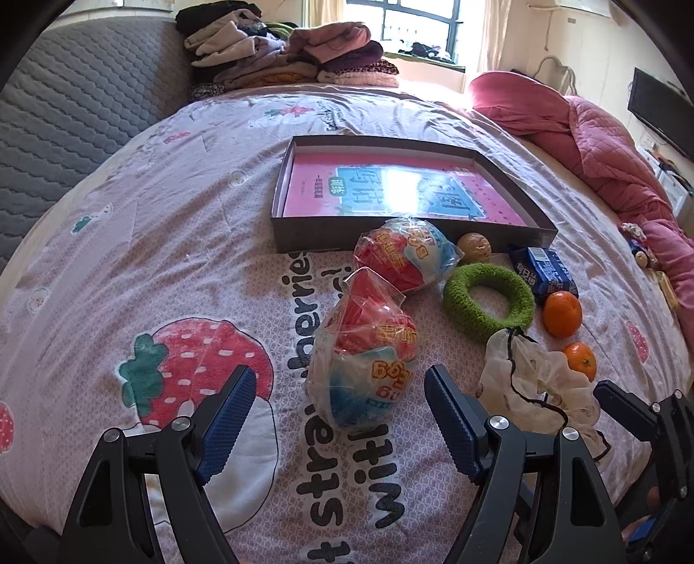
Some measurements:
Question: Which has more distance from the camera: the spot at (188,288) or the spot at (463,483)?
Answer: spot at (188,288)

Question: delta depth the spot at (287,155) vs the spot at (554,375) (cm)?
Answer: 17.7

Question: What is the depth value of the spot at (388,422) (cm)?
Answer: 13.6

Question: If I'm looking through this camera, how far away is the bed at (129,260) (cm)?
Answer: 20.1

